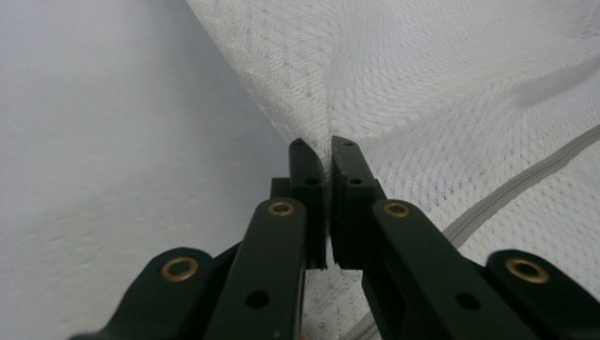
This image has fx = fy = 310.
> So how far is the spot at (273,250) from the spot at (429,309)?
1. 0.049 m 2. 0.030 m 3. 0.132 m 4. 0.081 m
2
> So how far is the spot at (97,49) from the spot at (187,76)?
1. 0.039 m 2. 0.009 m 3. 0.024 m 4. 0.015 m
1
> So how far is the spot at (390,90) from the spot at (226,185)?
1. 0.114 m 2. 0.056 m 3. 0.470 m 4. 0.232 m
1
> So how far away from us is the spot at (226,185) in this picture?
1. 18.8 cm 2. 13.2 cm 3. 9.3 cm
2
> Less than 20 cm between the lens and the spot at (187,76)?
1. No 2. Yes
2
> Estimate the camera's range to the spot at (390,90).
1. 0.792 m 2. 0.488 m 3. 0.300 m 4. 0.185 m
4
